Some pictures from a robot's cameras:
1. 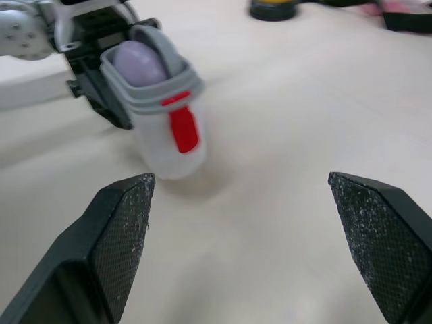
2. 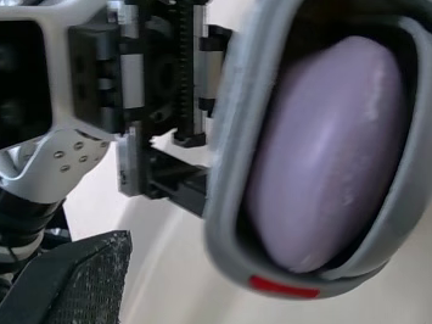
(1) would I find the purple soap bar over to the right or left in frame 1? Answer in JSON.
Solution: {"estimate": "left"}
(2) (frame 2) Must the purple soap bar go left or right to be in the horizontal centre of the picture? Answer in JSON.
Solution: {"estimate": "left"}
